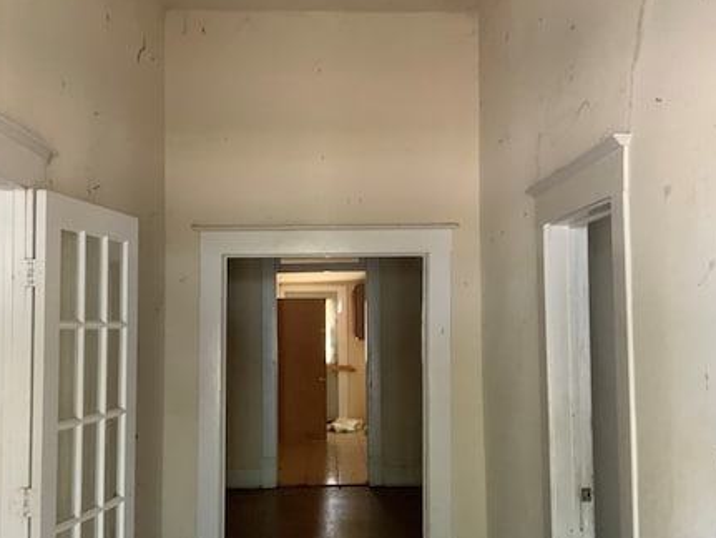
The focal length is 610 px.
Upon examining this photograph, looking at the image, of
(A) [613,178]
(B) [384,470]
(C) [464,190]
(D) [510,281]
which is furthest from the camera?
(B) [384,470]

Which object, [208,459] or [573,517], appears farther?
[208,459]

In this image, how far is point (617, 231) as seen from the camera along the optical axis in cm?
195

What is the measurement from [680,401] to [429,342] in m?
1.90

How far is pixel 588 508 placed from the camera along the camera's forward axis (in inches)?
96.4

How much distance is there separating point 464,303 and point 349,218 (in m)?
0.81

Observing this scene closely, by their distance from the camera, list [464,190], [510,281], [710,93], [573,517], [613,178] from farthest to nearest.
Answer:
[464,190], [510,281], [573,517], [613,178], [710,93]

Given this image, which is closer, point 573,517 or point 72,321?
point 72,321

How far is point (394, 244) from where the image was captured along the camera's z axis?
11.6ft

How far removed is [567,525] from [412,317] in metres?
3.63

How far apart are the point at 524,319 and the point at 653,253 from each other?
111 centimetres

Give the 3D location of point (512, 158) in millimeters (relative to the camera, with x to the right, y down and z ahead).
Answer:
(730, -527, 3030)

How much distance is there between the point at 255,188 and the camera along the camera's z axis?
3.52 meters

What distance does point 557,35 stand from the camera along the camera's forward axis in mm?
2501

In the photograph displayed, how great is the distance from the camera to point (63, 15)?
215cm

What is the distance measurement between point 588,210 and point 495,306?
1.15 m

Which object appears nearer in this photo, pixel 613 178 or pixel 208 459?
pixel 613 178

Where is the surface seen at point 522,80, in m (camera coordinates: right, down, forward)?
(0.74, -0.86, 2.89)

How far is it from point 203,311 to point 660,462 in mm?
2429

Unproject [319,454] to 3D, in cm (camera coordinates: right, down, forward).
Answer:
(-48, 226, 739)

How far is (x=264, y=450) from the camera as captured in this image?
5.79 meters

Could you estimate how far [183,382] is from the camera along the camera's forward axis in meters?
3.43

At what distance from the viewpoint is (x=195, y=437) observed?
340 centimetres
